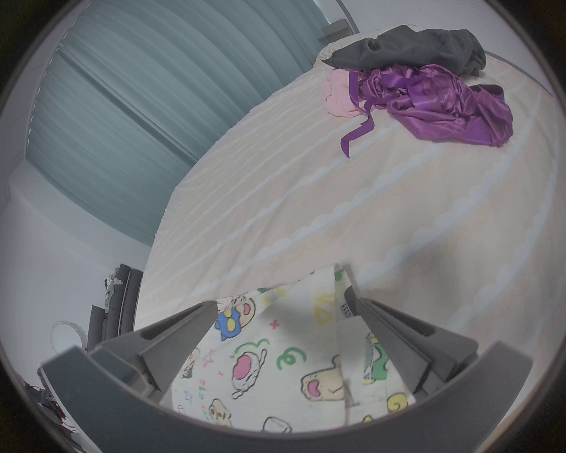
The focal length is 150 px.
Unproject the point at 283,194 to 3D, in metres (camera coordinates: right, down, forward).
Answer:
(0.001, -0.051, 0.242)

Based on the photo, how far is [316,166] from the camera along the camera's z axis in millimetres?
228

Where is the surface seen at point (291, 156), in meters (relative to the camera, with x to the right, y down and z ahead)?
(0.017, -0.138, 0.285)

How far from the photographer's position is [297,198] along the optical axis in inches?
8.58

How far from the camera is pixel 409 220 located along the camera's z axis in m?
0.121

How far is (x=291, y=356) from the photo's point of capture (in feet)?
0.287

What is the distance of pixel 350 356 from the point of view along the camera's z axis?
7.3cm

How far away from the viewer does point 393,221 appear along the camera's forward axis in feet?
0.425

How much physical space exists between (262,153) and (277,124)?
153mm

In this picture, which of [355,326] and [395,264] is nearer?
[355,326]

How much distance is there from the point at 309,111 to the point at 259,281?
42.8cm

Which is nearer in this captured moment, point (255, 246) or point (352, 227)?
point (352, 227)

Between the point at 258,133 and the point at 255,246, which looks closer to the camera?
the point at 255,246

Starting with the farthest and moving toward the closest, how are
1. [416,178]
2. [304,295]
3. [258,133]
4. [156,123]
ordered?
1. [156,123]
2. [258,133]
3. [416,178]
4. [304,295]

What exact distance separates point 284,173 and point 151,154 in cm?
156.7

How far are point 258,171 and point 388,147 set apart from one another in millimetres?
261

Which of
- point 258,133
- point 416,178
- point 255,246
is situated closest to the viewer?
point 416,178

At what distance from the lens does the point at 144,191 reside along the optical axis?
50.24 inches

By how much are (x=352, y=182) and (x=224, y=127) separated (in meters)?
1.375

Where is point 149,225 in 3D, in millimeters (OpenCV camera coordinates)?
(-1730, -19, 1587)

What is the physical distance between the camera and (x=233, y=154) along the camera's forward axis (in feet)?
1.734

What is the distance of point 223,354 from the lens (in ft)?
0.374

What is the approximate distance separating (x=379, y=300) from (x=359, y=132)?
230 mm
